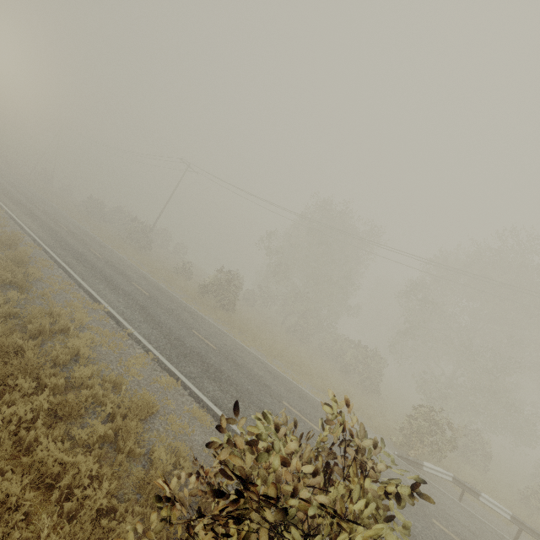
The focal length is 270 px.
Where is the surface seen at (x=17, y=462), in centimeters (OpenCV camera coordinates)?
(-415, 317, 443)

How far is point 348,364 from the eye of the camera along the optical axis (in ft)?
72.7

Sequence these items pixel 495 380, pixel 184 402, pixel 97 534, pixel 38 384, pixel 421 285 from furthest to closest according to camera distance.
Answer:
1. pixel 421 285
2. pixel 495 380
3. pixel 184 402
4. pixel 38 384
5. pixel 97 534

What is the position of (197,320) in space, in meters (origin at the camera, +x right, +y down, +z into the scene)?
(-4.38, 3.05, 16.41)

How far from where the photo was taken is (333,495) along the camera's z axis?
10.1ft

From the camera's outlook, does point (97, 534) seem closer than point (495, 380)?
Yes

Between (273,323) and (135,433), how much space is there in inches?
938

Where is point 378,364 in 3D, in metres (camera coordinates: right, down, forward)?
(8.58, 7.45, 21.38)

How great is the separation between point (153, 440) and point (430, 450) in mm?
13298

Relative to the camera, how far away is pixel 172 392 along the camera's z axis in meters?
8.45

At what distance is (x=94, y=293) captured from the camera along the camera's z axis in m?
12.5

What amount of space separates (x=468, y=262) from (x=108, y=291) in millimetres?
28369

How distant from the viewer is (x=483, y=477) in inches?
617

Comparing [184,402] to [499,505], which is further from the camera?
[499,505]

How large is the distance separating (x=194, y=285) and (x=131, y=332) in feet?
56.4

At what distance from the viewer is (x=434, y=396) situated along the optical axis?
835 inches

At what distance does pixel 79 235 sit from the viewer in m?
22.0

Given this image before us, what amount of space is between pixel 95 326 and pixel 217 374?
15.8 feet

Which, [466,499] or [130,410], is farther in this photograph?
[466,499]

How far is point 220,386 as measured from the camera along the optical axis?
9.95 metres

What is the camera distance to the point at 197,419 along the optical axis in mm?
7797

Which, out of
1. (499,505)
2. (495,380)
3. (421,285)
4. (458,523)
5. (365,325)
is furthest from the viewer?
(365,325)
